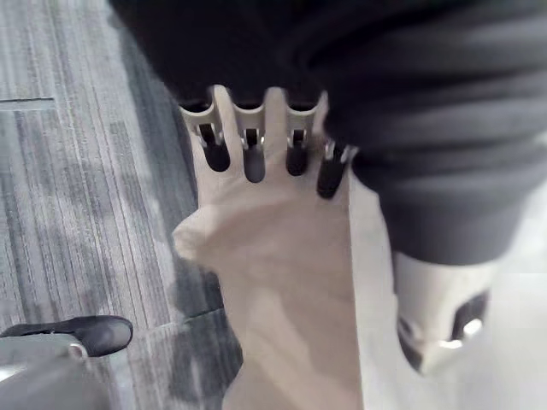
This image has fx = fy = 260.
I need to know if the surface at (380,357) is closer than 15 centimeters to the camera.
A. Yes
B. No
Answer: A
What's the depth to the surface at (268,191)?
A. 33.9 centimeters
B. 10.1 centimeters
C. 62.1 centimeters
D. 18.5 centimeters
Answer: D
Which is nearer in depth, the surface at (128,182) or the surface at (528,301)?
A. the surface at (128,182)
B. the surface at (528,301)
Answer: B
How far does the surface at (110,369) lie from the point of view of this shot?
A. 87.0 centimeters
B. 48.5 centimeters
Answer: B
